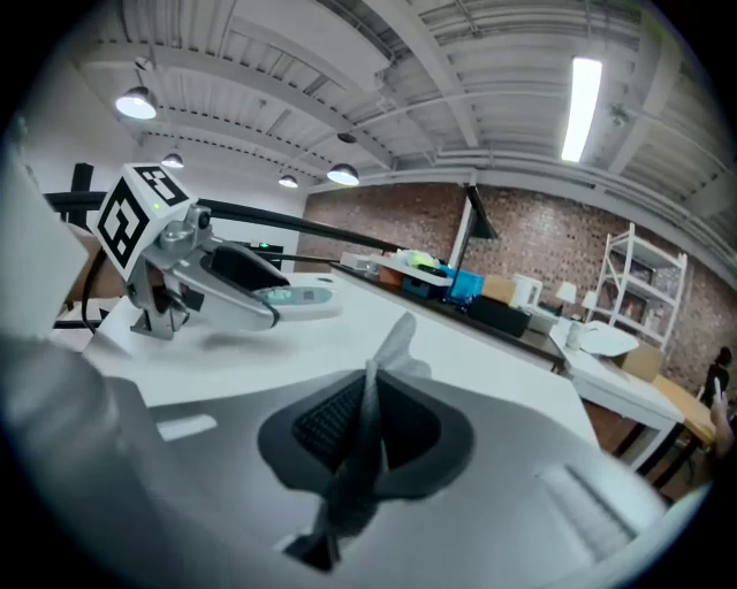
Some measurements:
Give me the range from the camera to pixel (523, 297).
a) 0.822 meters b) 0.479 meters
=> a)
Give me the range from the camera to pixel (428, 177).
a) 5.270 meters b) 2.760 meters c) 1.446 meters
=> b)
Give me the range from the camera to pixel (267, 274).
a) 0.196 meters b) 0.408 meters
=> a)
Give me the range from the camera to pixel (267, 223).
a) 1.296 meters b) 0.798 meters
=> b)
